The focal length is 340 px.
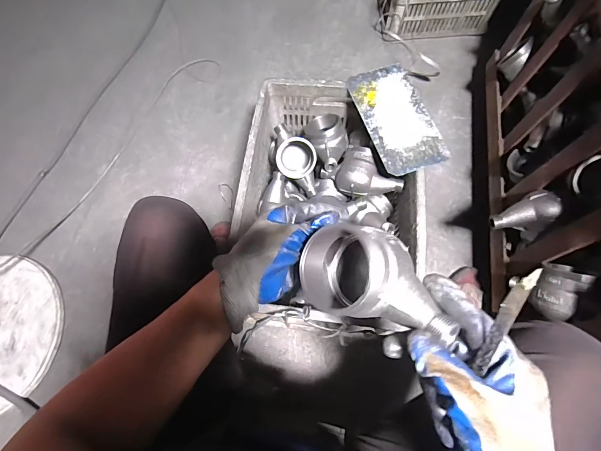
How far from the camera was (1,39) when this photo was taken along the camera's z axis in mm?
1024

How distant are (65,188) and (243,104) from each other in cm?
55.9

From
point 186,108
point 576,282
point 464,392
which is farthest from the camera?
point 186,108

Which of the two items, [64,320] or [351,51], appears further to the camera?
[351,51]

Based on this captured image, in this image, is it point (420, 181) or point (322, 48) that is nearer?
point (420, 181)

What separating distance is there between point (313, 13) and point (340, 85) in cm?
59.2

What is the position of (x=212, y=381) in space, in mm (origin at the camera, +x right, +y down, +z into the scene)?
(-100, 176, 379)

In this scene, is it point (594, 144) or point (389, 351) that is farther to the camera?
point (594, 144)

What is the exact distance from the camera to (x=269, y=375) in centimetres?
75.6

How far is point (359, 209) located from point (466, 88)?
61.9cm

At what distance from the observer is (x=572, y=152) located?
0.591 m

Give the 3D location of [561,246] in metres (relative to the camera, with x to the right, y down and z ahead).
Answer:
(0.395, 0.032, 0.568)

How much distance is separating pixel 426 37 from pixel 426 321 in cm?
108.5

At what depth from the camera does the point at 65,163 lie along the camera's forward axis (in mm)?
920

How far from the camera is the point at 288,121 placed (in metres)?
0.815

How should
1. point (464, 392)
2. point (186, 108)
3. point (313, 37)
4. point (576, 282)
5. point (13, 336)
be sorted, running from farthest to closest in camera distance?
point (313, 37) > point (186, 108) > point (13, 336) > point (576, 282) > point (464, 392)

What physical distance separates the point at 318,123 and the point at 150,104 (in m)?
0.565

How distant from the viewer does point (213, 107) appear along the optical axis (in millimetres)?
1002

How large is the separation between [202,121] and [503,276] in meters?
0.833

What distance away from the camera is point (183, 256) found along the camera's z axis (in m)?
0.409

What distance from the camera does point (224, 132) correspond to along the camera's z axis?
970 millimetres

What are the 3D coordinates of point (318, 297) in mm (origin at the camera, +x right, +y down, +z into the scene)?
(15, 66, 316)

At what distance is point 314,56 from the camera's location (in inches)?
42.16
